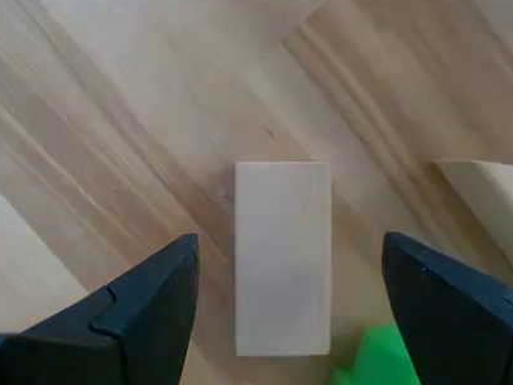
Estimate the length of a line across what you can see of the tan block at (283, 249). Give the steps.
Physical span ~ 6.8 cm
Opposite edges: (283, 162), (283, 356)
Span in pixels = 356 - 162 = 194 px
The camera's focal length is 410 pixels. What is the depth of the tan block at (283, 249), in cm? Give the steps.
Depth = focal length * physical span / span in pixels = 410 * 6.8 / 194 = 14.4 cm
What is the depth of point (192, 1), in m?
0.14
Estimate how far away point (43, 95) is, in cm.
14.2
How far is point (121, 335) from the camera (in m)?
0.06
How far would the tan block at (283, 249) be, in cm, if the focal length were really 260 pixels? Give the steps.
Depth = focal length * physical span / span in pixels = 260 * 6.8 / 194 = 9.1 cm
